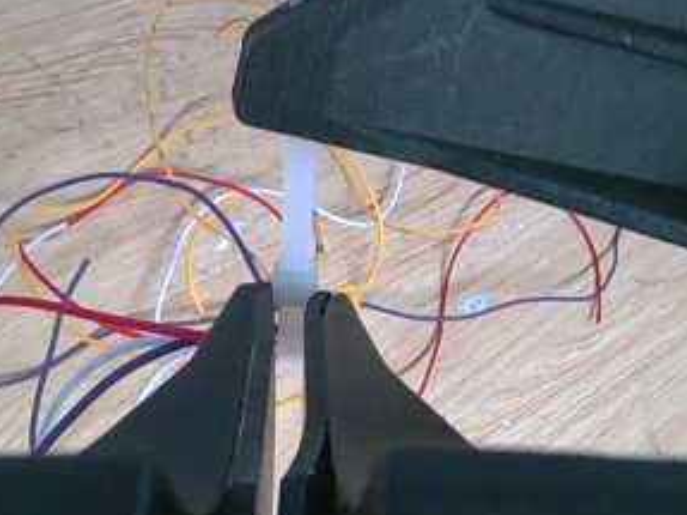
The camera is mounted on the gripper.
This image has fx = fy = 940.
Point (197, 173) appears at a camera distance of 38 cm.
In this image, the depth of point (254, 338) is roughly 12 cm.
Point (101, 358) sits 35 cm from the camera.
Weighing point (144, 233) against point (539, 17) for camera distance, the nearer is point (539, 17).
From where the picture was taken, point (70, 286) is about 35 cm away.
The distance from the camera to point (379, 269) is 41 cm.
